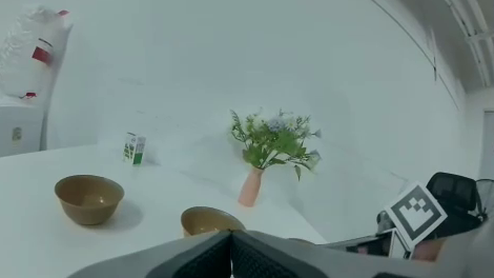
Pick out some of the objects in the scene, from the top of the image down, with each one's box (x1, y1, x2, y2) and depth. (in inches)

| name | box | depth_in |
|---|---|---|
| green leafy flower bouquet | [231, 111, 322, 180] | 16.3 |
| green and white box | [123, 133, 145, 165] | 19.8 |
| pink vase | [239, 167, 265, 207] | 19.5 |
| brown bowl | [181, 206, 245, 237] | 11.2 |

